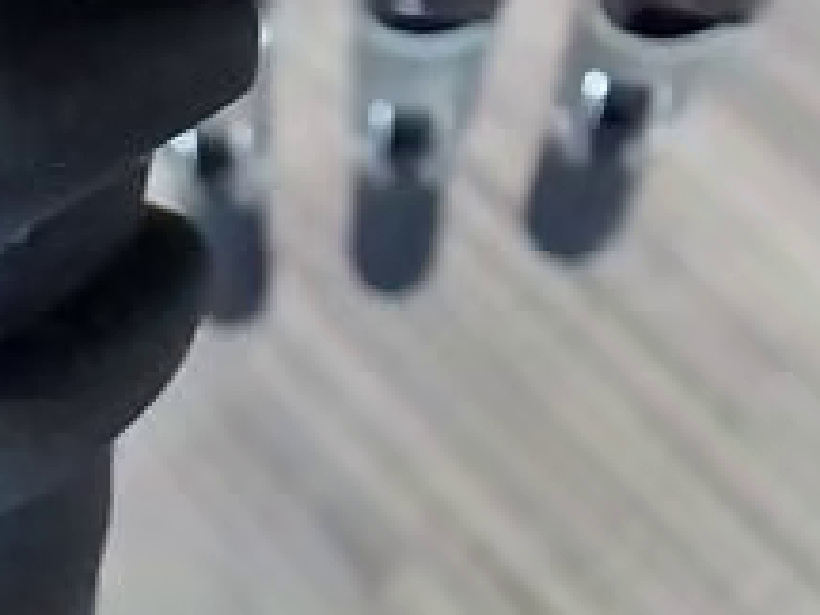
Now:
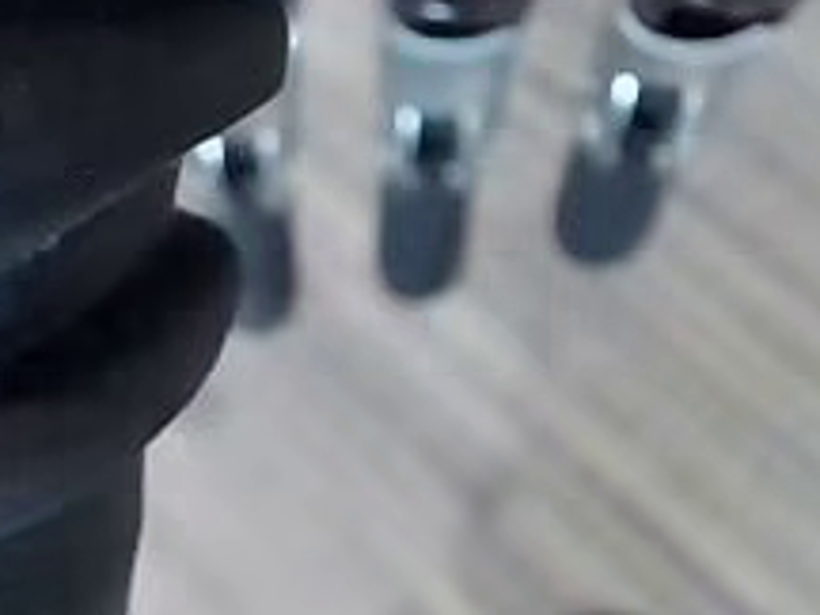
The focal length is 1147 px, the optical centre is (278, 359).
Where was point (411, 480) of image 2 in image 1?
[301, 543]
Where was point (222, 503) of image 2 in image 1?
hidden
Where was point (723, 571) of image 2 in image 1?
out of view
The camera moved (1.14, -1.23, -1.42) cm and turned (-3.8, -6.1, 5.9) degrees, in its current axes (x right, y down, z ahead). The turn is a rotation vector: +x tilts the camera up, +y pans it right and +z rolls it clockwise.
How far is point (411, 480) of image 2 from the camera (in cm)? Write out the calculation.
In image 1: (301, 543)
Lens distortion: small
Corrected for the turn = (301, 543) rotated by (3.8, 6.1, -5.9) degrees = (438, 457)
Shift in x = 438 − 411 = 27 px
Pixels from centre = 438 − 278 = 160 px
Depth = (focal length × move right − pixels from centre × move ahead) ÷ shift = (1147 × 1.14 − 160 × (-1.42)) ÷ 27 = (1307.58 − (-227.2)) ÷ 27 = 1534.78 ÷ 27 = 56.8 cm
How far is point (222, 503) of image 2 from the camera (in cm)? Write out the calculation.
In image 1: hidden, so can't triangulate
Depth by eye ≈ 59.5 cm
